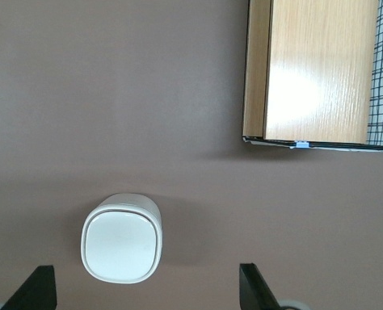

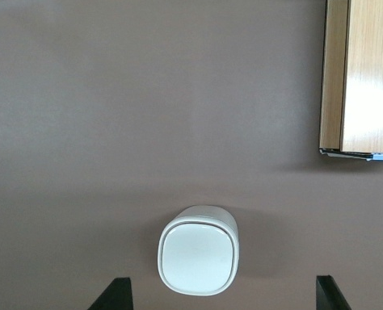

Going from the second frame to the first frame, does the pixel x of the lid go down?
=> yes
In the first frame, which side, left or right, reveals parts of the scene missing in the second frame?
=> right
